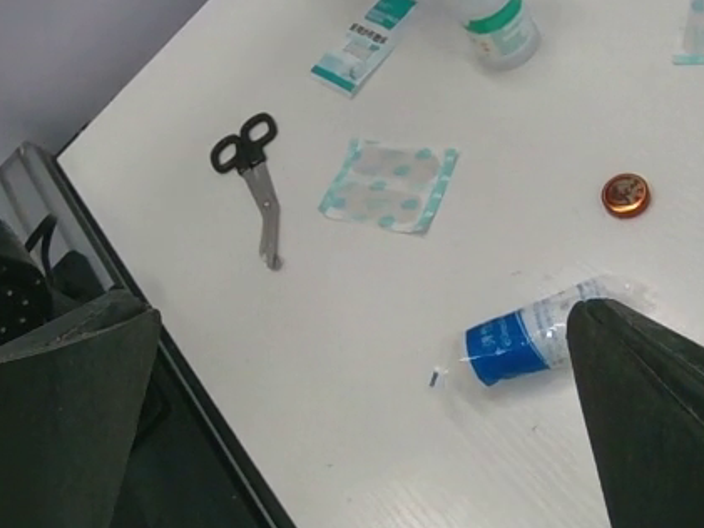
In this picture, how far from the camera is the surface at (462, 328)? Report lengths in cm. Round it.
42 cm

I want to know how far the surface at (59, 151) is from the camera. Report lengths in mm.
753 mm

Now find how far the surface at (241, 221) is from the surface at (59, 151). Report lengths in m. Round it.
0.31 m

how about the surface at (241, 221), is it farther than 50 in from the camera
no

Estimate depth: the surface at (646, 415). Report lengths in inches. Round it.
4 in

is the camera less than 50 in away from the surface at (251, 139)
yes

